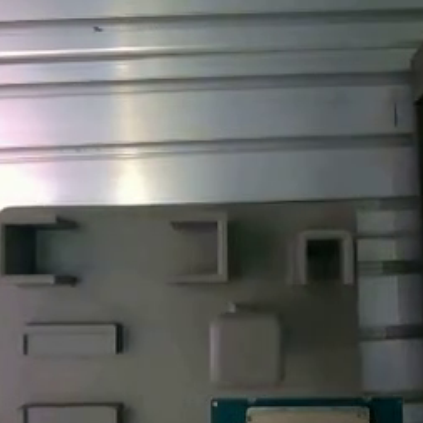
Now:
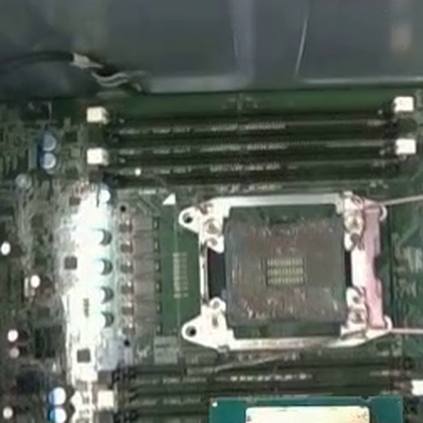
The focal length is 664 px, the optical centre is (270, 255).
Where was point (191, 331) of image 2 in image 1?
out of view
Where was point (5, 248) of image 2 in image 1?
out of view
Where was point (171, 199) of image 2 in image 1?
out of view
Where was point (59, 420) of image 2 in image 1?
out of view
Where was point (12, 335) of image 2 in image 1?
out of view
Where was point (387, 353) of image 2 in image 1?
out of view
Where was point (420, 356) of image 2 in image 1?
out of view
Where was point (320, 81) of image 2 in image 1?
out of view
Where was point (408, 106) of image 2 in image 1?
out of view
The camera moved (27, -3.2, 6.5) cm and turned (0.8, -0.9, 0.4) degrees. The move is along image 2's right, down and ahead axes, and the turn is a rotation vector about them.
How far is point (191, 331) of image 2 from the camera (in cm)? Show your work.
Match in image 1: out of view, so can't triangulate
Depth ≈ 32.7 cm
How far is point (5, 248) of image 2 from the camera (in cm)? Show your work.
Match in image 1: out of view, so can't triangulate
Depth ≈ 31.9 cm
